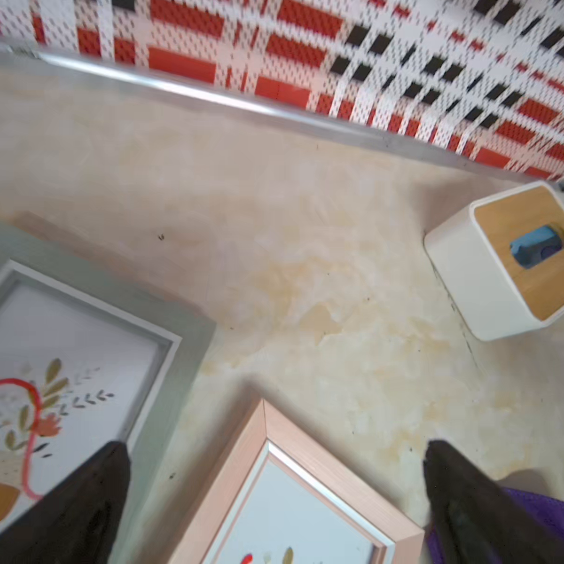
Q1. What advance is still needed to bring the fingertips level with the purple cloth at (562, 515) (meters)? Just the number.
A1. 0.081

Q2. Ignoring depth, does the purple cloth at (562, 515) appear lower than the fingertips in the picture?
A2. yes

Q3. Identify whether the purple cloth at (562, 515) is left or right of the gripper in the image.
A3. right

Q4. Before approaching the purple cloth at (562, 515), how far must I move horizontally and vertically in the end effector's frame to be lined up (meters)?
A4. right by 0.232 / down by 0.182

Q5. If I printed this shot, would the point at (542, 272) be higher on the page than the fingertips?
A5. yes

